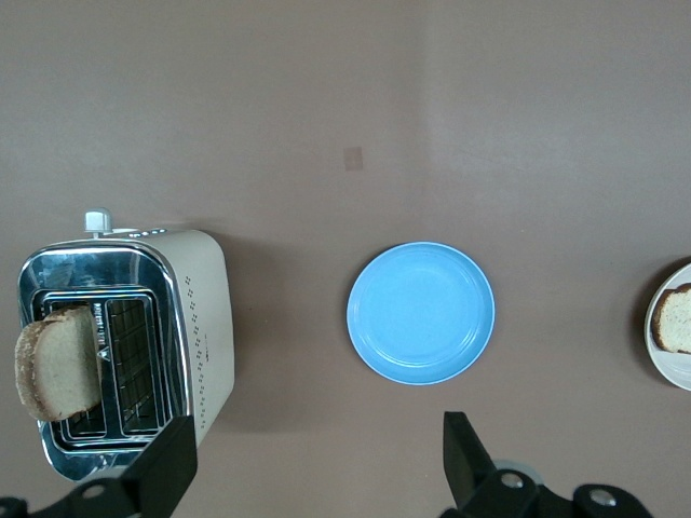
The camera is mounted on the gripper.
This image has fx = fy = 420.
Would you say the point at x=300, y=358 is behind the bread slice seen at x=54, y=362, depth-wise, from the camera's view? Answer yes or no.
yes
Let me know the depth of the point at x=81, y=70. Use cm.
52.5 cm
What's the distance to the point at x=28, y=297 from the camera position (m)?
0.388 m
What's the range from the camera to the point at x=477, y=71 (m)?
0.532 m
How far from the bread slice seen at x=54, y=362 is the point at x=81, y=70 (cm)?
37.4 cm
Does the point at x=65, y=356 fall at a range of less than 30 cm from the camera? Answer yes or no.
no
